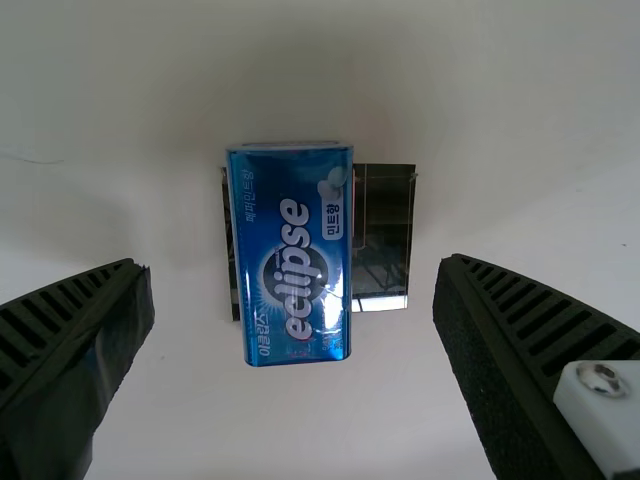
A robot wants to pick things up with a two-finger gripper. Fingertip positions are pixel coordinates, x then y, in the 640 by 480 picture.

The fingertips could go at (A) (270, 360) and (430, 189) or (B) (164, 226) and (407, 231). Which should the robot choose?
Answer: B

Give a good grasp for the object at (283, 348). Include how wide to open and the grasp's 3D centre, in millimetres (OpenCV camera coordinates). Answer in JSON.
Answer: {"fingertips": [[205, 253], [373, 245]], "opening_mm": 61, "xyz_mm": [-10, 6, 142]}

